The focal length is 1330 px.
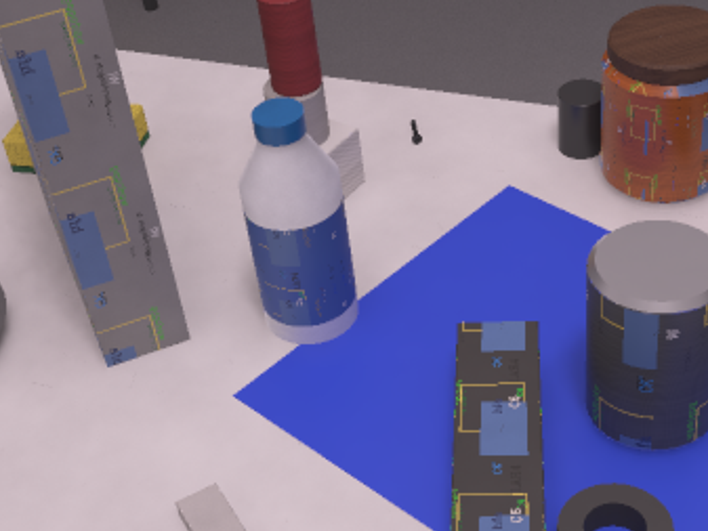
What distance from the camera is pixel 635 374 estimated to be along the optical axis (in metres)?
0.69

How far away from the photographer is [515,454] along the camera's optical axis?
692 mm

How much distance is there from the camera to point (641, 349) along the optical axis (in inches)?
26.76

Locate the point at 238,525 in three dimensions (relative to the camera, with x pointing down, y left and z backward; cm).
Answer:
(13.8, 6.1, -70.7)

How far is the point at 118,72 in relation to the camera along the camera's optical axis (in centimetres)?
71.7

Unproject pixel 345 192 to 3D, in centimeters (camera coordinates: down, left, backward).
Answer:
(-5.1, 0.6, -93.5)

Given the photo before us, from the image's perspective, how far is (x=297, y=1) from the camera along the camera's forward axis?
2.757ft

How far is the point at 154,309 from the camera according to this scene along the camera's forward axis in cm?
81.8

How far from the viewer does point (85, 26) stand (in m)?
0.69

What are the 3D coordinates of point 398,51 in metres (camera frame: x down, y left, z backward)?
(-0.381, -0.079, -2.384)

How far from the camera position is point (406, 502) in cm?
72.2

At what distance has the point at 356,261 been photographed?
2.905ft
